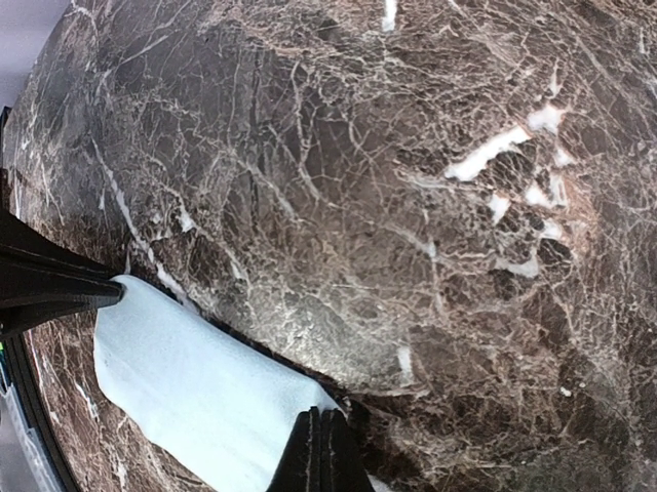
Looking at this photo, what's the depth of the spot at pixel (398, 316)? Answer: 93 mm
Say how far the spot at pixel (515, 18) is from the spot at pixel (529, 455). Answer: 129 mm
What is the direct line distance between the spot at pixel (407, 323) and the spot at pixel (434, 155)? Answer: 47 mm
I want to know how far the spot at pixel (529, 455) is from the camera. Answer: 73 mm
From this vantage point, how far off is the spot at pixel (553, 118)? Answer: 77 mm
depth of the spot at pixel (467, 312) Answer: 85 mm
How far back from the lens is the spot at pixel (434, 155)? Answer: 92 mm
